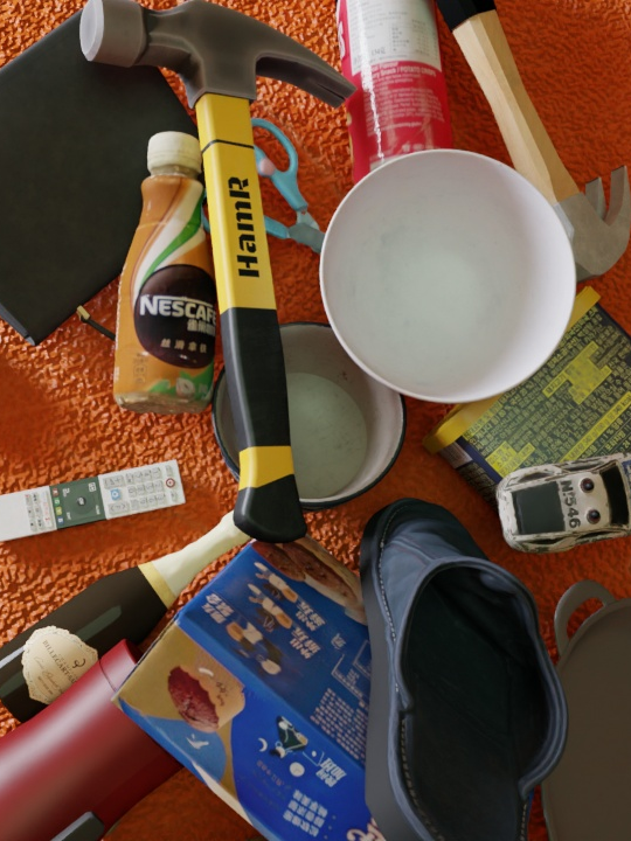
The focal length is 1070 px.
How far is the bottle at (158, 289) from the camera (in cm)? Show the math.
Endpoints: (177, 132), (161, 414)
Physical size: about 17.0 cm
Apparent size = sqrt((177 - 161)^2 + (414 - 132)^2) = 282 px
Distance from the camera = focal length * physical size / apparent size = 1070 * 17.0 / 282 = 64.5 cm
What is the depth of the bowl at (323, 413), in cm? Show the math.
Endpoints: (224, 368), (358, 496)
Physical size: about 11.3 cm
Apparent size = sqrt((358 - 224)^2 + (496 - 368)^2) = 185 px
Distance from the camera = focal length * physical size / apparent size = 1070 * 11.3 / 185 = 65.4 cm
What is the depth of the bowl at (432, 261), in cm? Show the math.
Endpoints: (318, 275), (575, 275)
Physical size: about 15.1 cm
Apparent size = 575 - 318 = 257 px
Distance from the camera = focal length * physical size / apparent size = 1070 * 15.1 / 257 = 62.9 cm
